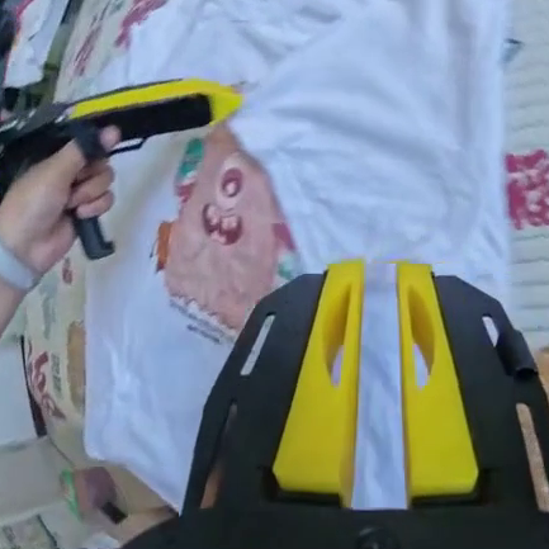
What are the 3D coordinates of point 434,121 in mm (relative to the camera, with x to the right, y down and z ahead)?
(96, -99, 197)

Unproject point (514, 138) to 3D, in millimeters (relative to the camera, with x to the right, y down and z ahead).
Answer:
(134, -82, 165)

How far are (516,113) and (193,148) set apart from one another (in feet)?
0.951

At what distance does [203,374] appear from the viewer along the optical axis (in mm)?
339

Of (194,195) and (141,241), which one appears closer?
(194,195)

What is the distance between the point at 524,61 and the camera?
0.516 feet

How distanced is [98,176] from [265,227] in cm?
15.0

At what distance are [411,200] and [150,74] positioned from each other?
391 mm

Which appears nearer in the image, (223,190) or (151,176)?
(223,190)

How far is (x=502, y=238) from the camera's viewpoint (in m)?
0.172

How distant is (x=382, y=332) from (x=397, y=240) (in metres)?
0.061

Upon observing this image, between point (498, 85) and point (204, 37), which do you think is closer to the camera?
point (498, 85)

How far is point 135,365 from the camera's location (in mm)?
429

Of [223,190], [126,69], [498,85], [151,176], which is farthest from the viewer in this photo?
[126,69]

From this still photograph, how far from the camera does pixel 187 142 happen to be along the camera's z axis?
35.6 cm

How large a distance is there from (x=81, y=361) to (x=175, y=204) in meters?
0.375

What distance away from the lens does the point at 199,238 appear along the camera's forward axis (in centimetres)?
33.8

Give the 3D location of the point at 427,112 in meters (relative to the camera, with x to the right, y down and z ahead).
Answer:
(0.093, -0.106, 0.199)

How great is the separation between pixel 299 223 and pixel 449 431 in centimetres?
21.4

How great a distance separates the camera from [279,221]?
275mm

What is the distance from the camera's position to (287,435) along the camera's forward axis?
2.68 inches

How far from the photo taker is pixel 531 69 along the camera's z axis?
155mm

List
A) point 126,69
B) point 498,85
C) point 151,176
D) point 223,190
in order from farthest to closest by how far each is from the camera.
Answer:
point 126,69 > point 151,176 > point 223,190 > point 498,85
